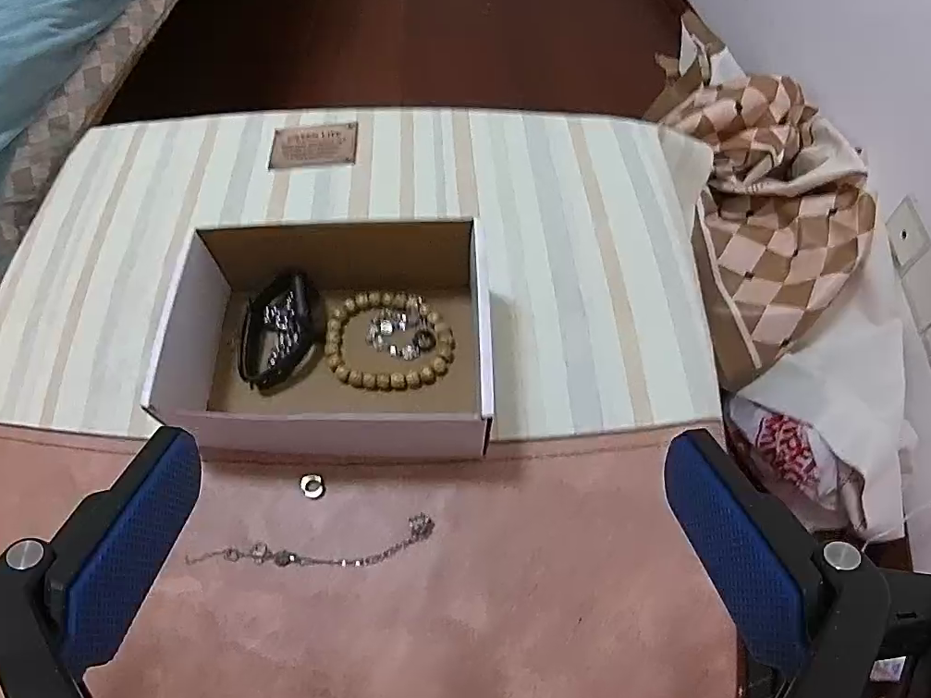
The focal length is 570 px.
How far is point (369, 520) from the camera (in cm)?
29.5
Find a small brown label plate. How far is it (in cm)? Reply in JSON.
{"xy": [313, 147], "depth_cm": 46.1}
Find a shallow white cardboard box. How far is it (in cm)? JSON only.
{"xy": [325, 327], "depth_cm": 35.5}
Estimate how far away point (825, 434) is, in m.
0.522
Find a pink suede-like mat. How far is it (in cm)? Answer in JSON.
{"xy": [399, 660], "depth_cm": 24.9}
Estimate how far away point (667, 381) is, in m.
0.331
